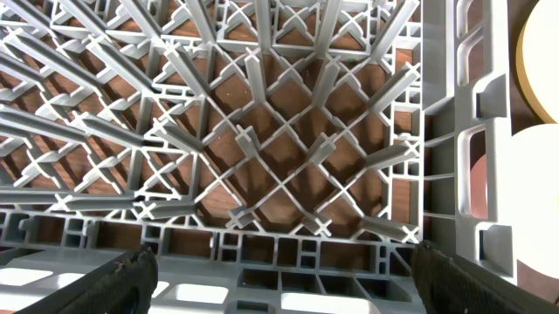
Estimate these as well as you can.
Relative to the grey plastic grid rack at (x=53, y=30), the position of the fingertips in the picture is lower.
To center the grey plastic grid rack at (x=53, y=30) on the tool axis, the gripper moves 22.3 cm to the left and 6.3 cm up.
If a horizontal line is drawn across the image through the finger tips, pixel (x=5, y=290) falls below it.
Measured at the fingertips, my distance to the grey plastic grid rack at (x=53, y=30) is 32.6 cm.
